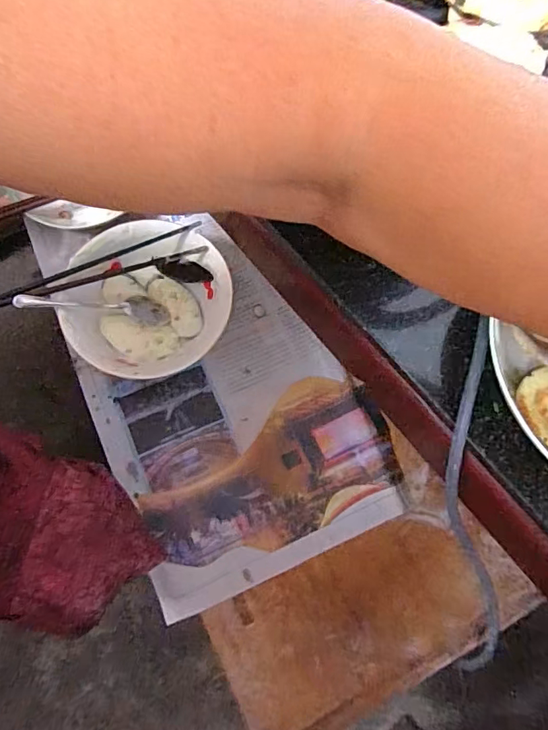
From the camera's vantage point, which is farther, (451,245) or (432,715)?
(432,715)

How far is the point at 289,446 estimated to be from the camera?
55.0 centimetres

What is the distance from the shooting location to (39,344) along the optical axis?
82.4 cm

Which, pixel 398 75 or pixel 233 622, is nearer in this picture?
pixel 398 75

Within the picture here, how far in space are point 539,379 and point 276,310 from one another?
1.126 feet

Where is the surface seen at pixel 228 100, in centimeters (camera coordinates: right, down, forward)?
(-1.4, -7.7, 13.4)

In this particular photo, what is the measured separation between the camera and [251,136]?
0.14 metres

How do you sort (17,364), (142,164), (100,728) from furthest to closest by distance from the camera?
(17,364), (100,728), (142,164)

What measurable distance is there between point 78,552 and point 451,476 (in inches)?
10.46

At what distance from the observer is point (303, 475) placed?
0.54 meters

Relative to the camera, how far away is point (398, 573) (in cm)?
52.4

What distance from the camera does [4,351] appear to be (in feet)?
2.67

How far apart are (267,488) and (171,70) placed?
459mm

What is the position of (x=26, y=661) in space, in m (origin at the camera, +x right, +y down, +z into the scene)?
(-0.359, 0.424, 0.675)

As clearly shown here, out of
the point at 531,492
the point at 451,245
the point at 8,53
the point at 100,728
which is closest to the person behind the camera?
the point at 8,53

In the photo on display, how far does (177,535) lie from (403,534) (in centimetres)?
24.0

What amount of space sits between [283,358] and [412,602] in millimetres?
288

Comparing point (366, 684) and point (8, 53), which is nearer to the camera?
point (8, 53)

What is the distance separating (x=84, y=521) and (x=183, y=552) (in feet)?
0.58

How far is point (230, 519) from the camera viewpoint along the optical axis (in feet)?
1.70

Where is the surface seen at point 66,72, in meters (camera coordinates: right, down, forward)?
(-0.055, -0.078, 0.119)

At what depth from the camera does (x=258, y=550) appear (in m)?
0.51

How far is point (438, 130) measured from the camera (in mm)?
145
